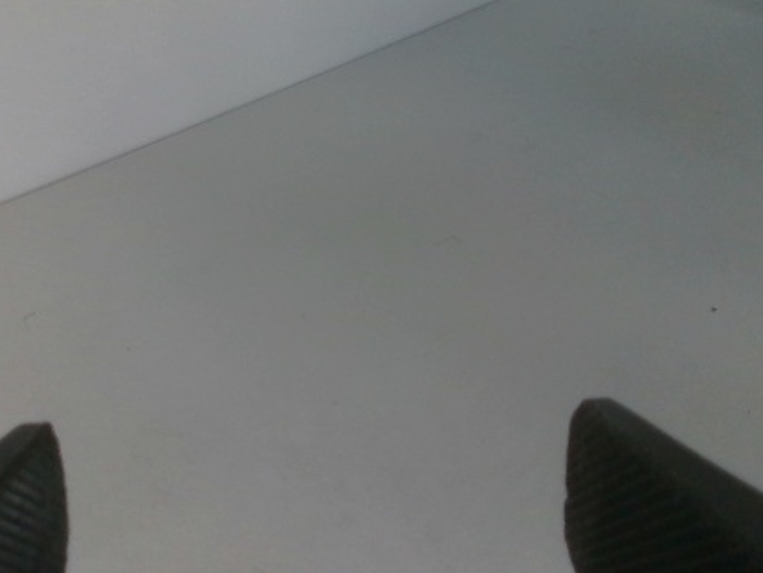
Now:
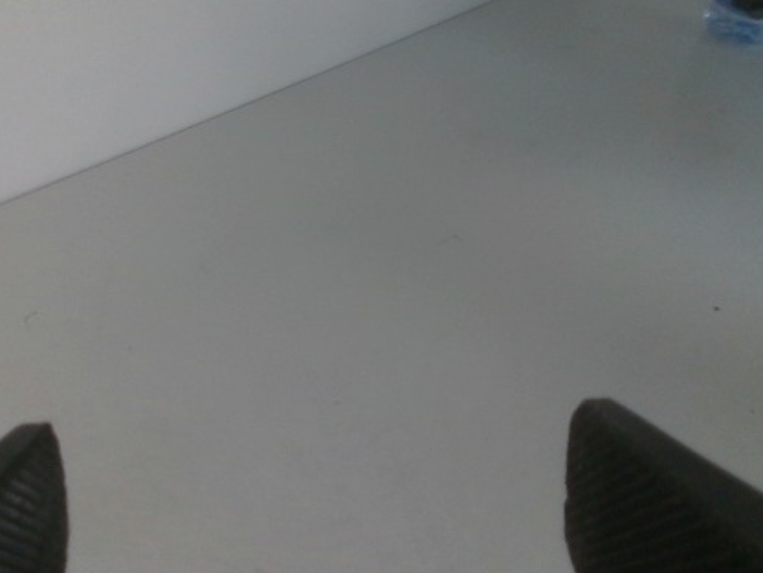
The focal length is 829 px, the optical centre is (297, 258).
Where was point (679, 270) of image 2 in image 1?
[677, 272]
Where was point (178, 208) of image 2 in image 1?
[178, 209]
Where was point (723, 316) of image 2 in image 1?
[721, 318]
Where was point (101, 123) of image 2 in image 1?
[101, 124]
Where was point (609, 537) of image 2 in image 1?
on the gripper
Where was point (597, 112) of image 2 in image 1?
[595, 114]
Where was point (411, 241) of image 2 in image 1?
[410, 242]
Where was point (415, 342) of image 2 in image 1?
[414, 343]
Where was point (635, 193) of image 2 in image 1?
[633, 195]
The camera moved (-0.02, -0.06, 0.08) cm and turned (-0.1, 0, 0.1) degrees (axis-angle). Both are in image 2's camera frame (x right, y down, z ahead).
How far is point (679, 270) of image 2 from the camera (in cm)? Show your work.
In image 1: (677, 272)
Lens distortion: small
Without the rotation = (677, 272) rotated by (0.1, 0, -0.1) degrees = (677, 270)
Parallax in x = 677 - 679 = -2 px, too small to triangulate
Depth ~ 49.8 cm
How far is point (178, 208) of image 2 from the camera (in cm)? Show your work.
In image 1: (178, 209)
Lens distortion: small
Without the rotation = (178, 209) rotated by (0.1, 0, -0.1) degrees = (178, 208)
Parallax in x = 178 - 178 = 0 px, too small to triangulate
Depth ~ 59.3 cm
